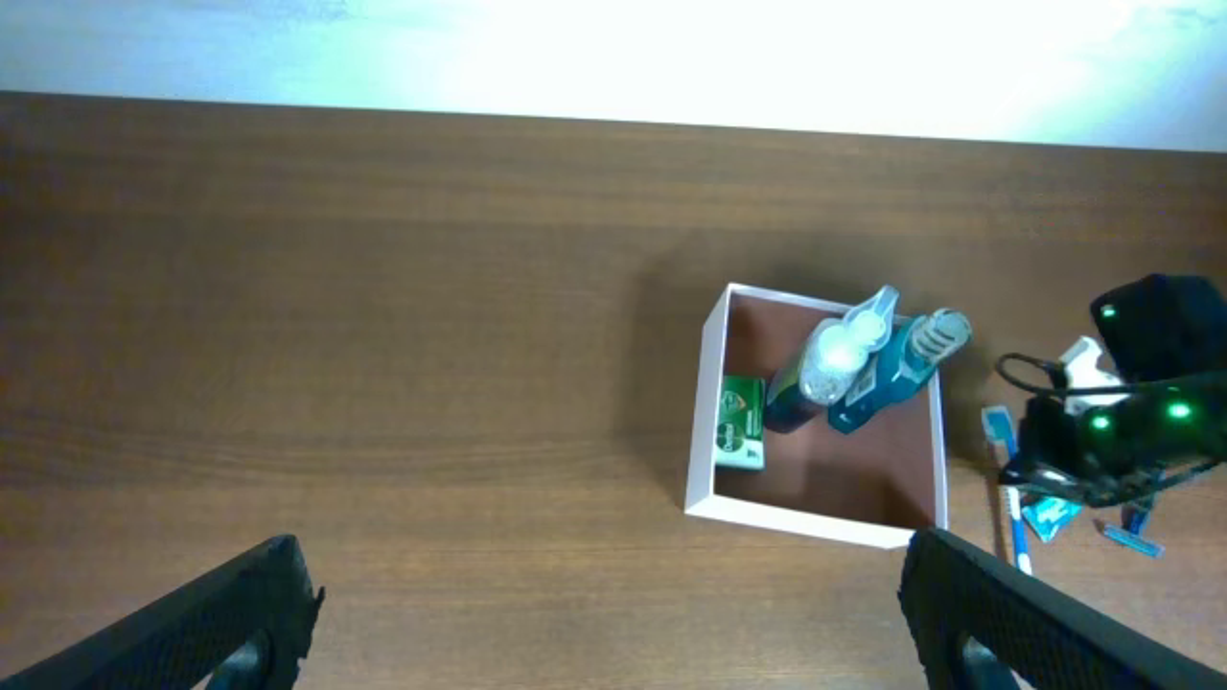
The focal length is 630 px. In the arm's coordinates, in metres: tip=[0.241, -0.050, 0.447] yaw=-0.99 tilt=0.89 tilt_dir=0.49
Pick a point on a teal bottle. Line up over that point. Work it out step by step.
Teal bottle: at (930, 336)
Going straight down, the gripper lands at: (549, 618)
Error right in the image: about 0.270 m
Error up in the image: about 0.193 m
Image right, in the arm's axes = (cos(yaw), sin(yaw)) = (cos(-0.99), sin(-0.99)) = (0.549, -0.836)
Image up, in the arm's axes = (-sin(yaw), cos(yaw)) = (0.836, 0.549)
Move = error right * image right + error up * image up = 0.270 * (0.549, -0.836) + 0.193 * (0.836, 0.549) = (0.310, -0.120) m
Goal = tip + move = (0.241, -0.050) + (0.310, -0.120) = (0.551, -0.170) m
Distance to move = sqrt(0.310^2 + (-0.120)^2) = 0.332 m
Lined up before the move (within 0.02 m)? 0.332 >= 0.02, so no
